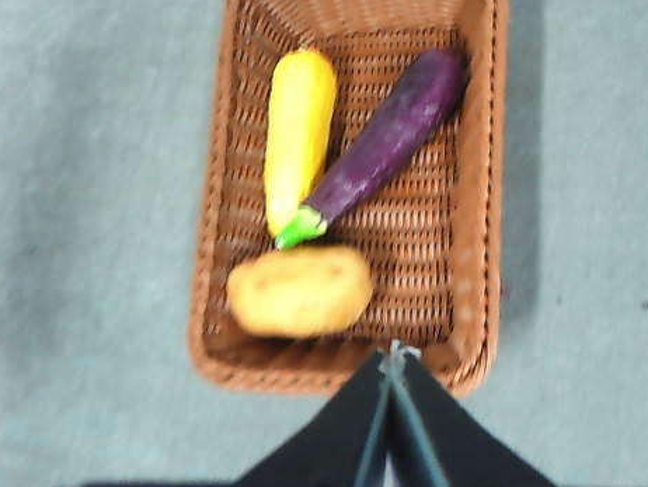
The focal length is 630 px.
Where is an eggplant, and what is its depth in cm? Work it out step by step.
Position in the image: (425, 93)
Opposite edges: (314, 237), (457, 54)
Size in pixels = sqrt((457 - 314)^2 + (237 - 54)^2) = 232 px
Physical size ≈ 15.4 cm
Depth = focal length * physical size / size in pixels = 630 * 15.4 / 232 = 41.8 cm
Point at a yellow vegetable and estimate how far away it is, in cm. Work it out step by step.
Position in the image: (305, 79)
Opposite edges: (285, 225), (309, 50)
Size in pixels = sqrt((309 - 285)^2 + (225 - 50)^2) = 177 px
Physical size ≈ 12.3 cm
Depth = focal length * physical size / size in pixels = 630 * 12.3 / 177 = 43.8 cm
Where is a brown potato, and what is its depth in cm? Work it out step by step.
Position in the image: (305, 292)
Opposite edges: (228, 302), (371, 282)
Size in pixels = sqrt((371 - 228)^2 + (302 - 282)^2) = 144 px
Physical size ≈ 9.1 cm
Depth = focal length * physical size / size in pixels = 630 * 9.1 / 144 = 39.8 cm
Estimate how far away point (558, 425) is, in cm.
40.5
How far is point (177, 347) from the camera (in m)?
0.47
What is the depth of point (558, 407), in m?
0.41
